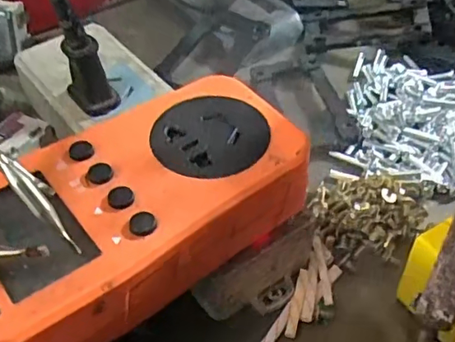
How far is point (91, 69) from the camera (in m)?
0.231
